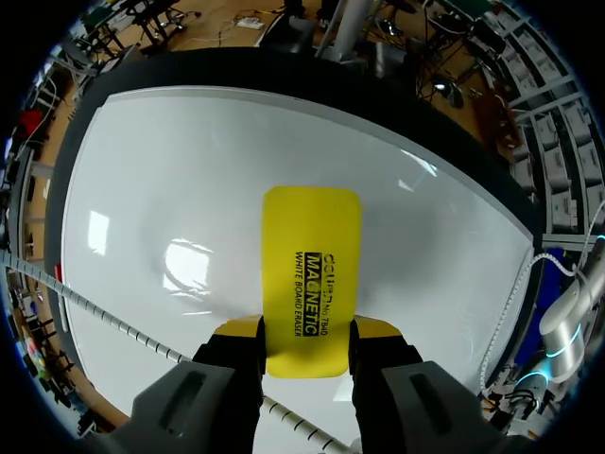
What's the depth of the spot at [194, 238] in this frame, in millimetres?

157 millimetres

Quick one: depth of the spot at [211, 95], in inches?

6.2 inches

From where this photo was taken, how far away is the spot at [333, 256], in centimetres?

8.9 centimetres

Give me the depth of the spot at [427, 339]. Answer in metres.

0.181 metres

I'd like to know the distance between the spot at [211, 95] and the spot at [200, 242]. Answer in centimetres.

15.4 centimetres

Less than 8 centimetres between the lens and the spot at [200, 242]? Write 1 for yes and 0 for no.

0

